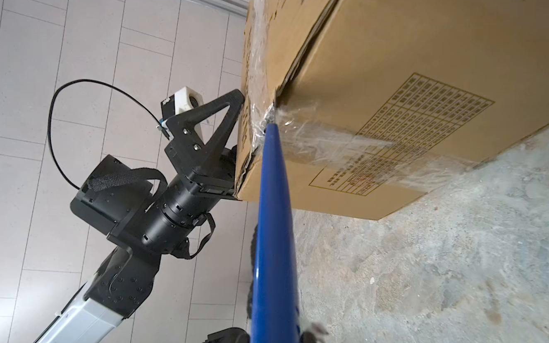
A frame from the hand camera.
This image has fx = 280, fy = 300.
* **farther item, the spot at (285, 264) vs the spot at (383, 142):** the spot at (383, 142)
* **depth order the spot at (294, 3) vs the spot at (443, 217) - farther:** the spot at (443, 217)
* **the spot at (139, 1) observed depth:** 75.6 cm
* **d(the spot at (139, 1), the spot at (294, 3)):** 75.9 cm
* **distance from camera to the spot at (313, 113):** 18.2 cm
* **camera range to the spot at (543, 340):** 18.0 cm
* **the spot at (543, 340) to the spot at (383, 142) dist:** 16.0 cm
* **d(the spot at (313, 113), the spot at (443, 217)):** 17.4 cm
